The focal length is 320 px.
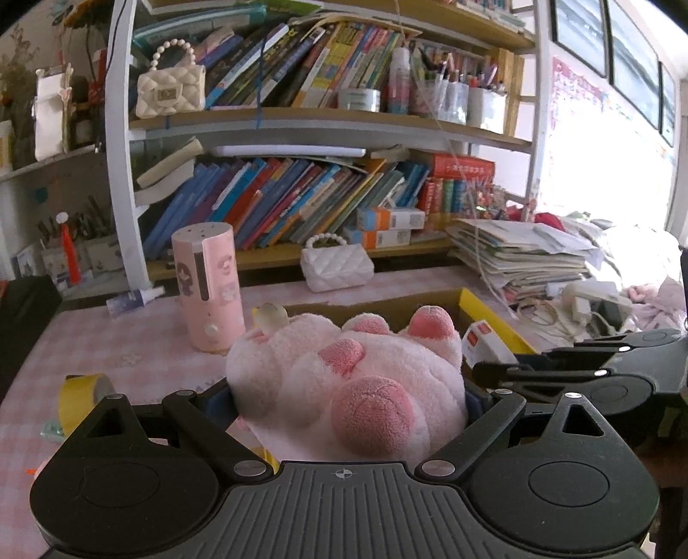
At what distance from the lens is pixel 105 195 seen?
613mm

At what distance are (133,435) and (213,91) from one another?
59.5 cm

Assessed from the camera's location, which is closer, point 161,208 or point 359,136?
point 161,208

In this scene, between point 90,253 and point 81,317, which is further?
point 90,253

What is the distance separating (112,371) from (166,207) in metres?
0.353

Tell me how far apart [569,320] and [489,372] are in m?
0.451

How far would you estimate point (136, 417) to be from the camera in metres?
0.072

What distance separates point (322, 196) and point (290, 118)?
0.606 ft

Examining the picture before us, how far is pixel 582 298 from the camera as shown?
500mm

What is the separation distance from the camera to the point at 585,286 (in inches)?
20.74

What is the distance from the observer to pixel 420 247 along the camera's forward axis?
71.8cm

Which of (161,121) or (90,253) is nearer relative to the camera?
(161,121)

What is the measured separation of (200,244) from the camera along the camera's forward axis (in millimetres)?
341

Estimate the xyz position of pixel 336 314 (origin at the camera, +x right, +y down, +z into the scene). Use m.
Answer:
(-0.009, 0.018, 0.322)

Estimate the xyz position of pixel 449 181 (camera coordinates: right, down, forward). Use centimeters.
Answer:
(26.7, -29.9, 76.3)

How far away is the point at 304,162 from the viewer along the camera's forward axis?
0.609 meters

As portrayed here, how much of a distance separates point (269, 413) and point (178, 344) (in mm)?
395

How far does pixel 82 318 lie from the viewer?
45.5 centimetres

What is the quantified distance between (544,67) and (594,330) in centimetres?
66.6

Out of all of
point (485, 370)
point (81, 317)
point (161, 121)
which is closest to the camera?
point (485, 370)

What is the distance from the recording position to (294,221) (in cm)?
66.3

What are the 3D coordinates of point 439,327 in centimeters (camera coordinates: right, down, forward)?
(3.5, 1.1, 11.6)

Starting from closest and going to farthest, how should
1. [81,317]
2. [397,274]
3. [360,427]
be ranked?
1. [360,427]
2. [81,317]
3. [397,274]
